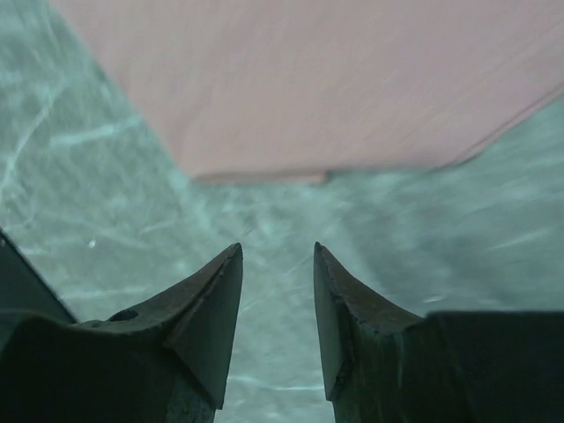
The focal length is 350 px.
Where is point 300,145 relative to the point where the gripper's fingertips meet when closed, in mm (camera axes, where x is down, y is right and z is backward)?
(-57, 13, -63)

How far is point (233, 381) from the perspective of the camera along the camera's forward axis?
289 millimetres

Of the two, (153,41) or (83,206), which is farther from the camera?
(83,206)

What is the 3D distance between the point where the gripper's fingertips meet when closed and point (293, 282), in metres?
0.101

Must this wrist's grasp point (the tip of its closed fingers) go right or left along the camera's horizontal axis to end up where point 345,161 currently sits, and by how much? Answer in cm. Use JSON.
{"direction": "right", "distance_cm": 3.9}

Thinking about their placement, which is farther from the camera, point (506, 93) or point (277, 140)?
point (277, 140)

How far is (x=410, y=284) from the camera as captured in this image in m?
0.225

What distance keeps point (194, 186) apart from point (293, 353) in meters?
0.146

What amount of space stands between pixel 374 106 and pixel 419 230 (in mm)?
80

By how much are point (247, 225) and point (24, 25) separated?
20.0 cm

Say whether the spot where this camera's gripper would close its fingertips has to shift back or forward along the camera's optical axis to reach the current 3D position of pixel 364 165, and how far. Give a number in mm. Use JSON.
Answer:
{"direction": "forward", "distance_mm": 58}

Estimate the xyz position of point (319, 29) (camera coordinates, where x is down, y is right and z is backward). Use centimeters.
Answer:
(-9.9, 1.7, -18.9)

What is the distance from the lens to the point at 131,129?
9.31 inches

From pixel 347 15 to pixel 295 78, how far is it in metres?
0.043

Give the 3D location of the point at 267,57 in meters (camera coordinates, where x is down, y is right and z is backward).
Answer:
(-0.088, -0.012, -0.200)

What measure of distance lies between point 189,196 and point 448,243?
172 millimetres

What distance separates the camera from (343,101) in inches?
7.81

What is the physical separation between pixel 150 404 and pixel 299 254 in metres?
0.178

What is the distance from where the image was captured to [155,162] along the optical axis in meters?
0.240

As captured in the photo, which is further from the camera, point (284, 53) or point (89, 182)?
point (89, 182)

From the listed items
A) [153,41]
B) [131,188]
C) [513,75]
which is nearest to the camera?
[513,75]

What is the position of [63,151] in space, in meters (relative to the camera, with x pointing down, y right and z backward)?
(-0.044, -0.168, -0.256)

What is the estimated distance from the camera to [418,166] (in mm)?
201

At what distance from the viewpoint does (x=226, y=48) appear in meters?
0.204

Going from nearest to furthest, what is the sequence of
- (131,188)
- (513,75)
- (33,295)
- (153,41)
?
1. (513,75)
2. (153,41)
3. (131,188)
4. (33,295)

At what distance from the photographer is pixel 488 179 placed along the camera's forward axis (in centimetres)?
19.4

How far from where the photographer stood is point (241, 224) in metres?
0.240
